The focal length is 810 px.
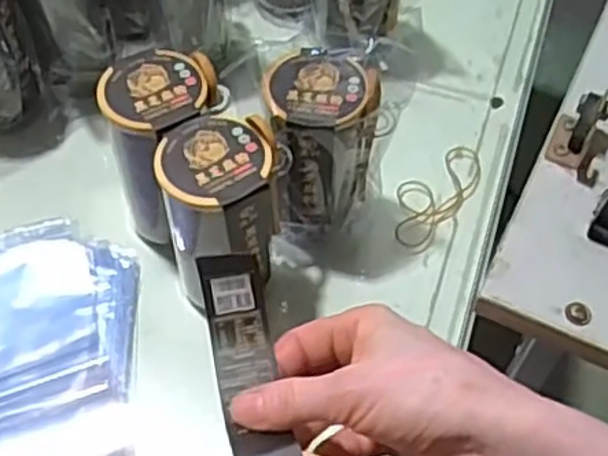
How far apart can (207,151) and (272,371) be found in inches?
5.43

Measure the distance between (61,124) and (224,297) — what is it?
302 mm

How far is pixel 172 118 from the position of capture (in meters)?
0.48

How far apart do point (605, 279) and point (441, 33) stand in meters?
0.37

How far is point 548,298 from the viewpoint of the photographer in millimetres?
394

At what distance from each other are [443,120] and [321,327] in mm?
301

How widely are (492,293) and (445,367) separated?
5.9cm

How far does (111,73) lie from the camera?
1.639 ft

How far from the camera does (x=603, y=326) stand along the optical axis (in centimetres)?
38.6

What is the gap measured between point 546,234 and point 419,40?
0.31 meters

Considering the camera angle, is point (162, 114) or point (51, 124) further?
point (51, 124)

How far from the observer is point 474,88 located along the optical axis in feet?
2.24

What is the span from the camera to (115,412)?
20.04 inches

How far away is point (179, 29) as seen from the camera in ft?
2.03

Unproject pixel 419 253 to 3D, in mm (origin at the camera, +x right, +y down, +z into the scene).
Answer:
(84, 18, 588)

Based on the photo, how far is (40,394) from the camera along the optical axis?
0.51m

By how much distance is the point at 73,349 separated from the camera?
52.3 centimetres

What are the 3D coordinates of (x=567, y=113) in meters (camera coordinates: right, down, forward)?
(0.146, -0.063, 0.450)

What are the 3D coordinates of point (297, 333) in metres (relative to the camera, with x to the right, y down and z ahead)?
(-0.004, 0.054, 0.414)

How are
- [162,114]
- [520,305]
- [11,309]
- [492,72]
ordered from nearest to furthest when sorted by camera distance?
[520,305]
[162,114]
[11,309]
[492,72]

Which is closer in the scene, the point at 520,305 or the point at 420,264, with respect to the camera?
the point at 520,305

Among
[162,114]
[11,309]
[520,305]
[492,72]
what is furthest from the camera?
[492,72]

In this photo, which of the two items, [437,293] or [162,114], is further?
[437,293]
